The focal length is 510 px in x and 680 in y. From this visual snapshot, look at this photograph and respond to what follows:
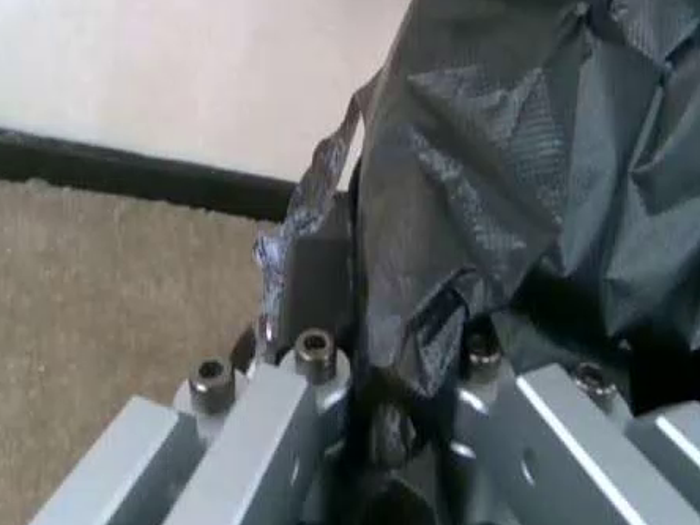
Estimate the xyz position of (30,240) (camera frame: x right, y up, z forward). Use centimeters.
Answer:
(-31.5, 1.6, 48.1)

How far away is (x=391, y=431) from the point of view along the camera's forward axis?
0.10 m

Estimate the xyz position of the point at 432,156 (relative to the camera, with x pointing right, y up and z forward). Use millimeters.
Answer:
(16, 15, 96)

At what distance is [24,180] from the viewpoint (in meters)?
0.50

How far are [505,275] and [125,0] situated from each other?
1.308 ft

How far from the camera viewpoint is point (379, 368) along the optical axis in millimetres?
94

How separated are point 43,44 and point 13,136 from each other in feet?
0.32

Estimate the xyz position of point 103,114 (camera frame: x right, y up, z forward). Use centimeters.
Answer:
(-23.5, 10.6, 46.6)

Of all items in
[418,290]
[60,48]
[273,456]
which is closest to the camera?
[273,456]

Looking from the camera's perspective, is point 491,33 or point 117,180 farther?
point 117,180

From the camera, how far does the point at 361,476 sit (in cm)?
9.6

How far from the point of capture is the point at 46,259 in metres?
0.48

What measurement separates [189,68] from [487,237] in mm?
415

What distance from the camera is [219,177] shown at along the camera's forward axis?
549mm

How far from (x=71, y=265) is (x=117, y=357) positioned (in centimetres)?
8.6

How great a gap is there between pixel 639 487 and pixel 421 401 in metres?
0.04

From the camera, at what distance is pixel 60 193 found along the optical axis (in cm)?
51.1

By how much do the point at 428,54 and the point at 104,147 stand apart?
479 mm

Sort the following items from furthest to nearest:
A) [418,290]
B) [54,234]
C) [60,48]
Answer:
1. [54,234]
2. [60,48]
3. [418,290]

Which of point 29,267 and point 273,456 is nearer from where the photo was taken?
point 273,456

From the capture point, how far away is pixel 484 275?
93 mm

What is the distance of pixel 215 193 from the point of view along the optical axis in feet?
1.84

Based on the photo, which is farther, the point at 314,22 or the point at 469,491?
the point at 314,22
